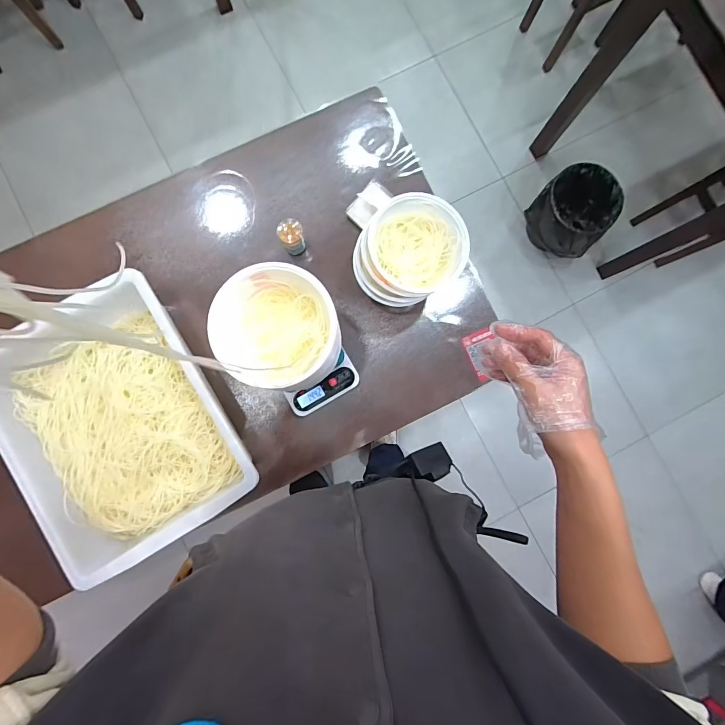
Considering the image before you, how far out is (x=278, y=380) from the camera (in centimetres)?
50.9

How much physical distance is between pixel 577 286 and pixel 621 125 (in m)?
0.742

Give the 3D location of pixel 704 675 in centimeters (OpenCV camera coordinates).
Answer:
(118.0, 108.0, 132.4)

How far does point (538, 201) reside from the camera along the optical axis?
1363 millimetres

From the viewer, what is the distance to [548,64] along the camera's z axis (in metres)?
1.586

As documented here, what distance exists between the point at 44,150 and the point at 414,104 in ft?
4.724

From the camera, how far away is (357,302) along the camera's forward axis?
0.789m

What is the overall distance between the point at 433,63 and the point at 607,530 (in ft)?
6.129

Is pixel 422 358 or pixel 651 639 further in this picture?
pixel 422 358

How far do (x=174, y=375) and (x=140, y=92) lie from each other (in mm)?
1431

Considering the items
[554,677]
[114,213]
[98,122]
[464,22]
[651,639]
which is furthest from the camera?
[464,22]

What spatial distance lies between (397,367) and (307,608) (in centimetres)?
51.9

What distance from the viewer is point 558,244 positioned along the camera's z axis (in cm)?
138.1

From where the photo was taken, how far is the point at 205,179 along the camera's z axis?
0.796 meters

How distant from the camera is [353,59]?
63.66 inches

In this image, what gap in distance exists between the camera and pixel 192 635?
29.6cm

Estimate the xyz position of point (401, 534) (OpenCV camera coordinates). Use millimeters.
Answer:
(44, 193, 430)

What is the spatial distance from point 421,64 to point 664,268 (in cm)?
127.1

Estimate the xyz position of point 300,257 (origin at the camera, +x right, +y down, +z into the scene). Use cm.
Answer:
(-13.0, -22.0, 80.5)

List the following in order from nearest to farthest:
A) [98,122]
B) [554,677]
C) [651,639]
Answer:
[554,677] < [651,639] < [98,122]

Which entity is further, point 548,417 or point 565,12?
point 565,12

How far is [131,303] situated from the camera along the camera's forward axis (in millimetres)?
715

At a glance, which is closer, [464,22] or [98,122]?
[98,122]
